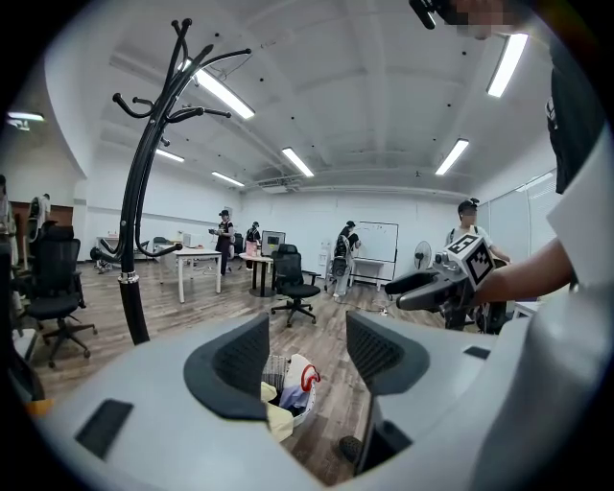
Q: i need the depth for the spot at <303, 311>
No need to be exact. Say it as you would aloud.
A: One hundred ninety-one centimetres
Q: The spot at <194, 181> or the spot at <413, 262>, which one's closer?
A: The spot at <413, 262>
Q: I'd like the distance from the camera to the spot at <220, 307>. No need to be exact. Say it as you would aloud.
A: One hundred eighty-five centimetres
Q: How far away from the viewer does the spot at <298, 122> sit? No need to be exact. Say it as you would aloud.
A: Two hundred fifty-five centimetres
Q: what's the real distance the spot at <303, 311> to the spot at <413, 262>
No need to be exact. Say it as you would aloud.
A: Three hundred thirty-seven centimetres
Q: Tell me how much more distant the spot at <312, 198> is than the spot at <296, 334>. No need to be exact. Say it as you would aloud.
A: Three hundred twenty-two centimetres
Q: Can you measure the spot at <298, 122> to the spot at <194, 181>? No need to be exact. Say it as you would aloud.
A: Four hundred seven centimetres
